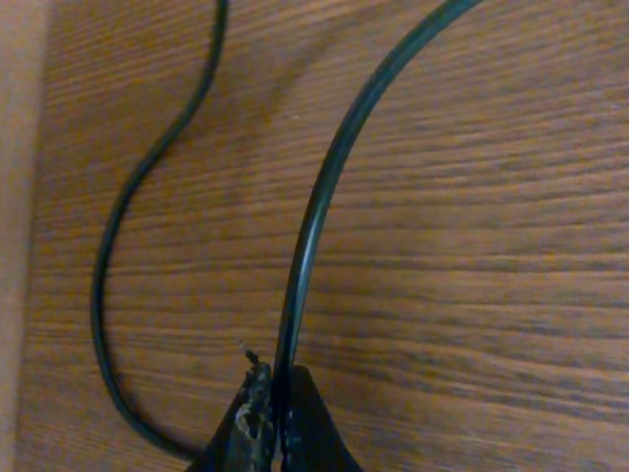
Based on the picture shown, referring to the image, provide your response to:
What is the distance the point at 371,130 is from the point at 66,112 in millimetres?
139

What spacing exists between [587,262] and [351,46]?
7.8 centimetres

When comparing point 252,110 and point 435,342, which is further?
point 252,110

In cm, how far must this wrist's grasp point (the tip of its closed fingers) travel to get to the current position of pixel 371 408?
2.3

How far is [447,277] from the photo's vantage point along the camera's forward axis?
3.90 inches

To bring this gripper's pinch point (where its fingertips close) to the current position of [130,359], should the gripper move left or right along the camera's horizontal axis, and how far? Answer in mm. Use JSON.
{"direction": "left", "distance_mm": 56}

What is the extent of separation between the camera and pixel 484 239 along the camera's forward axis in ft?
0.317

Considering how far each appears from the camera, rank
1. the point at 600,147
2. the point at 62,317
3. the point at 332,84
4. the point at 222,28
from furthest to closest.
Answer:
the point at 62,317 → the point at 222,28 → the point at 332,84 → the point at 600,147

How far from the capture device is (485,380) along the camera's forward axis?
9.3cm

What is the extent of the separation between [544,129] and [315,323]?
69 mm

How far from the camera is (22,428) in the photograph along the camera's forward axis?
0.539ft

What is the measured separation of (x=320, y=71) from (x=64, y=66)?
12.9cm

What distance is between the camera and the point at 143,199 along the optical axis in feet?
0.482

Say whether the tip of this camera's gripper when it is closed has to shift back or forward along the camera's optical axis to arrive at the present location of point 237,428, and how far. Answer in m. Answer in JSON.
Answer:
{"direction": "back", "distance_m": 0.029}

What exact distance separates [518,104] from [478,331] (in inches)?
2.00

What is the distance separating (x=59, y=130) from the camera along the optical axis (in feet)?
0.575

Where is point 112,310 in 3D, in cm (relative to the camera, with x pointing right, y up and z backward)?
(-7.3, -2.7, -14.8)

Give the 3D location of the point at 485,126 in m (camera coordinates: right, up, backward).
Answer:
(0.039, 0.025, -0.099)

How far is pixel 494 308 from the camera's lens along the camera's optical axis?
94mm

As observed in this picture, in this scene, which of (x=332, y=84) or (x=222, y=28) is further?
(x=222, y=28)

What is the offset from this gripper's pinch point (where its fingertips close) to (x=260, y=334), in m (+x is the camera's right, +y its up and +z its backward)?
(-0.008, 0.006, -0.024)

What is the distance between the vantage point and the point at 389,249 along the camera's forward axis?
10.6 cm

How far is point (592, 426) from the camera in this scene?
8.4cm

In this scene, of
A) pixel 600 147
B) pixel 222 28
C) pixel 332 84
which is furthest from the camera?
pixel 222 28

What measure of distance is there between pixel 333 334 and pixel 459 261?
1.41 inches

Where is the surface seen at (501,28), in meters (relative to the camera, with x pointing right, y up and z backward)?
(0.043, 0.048, -0.100)
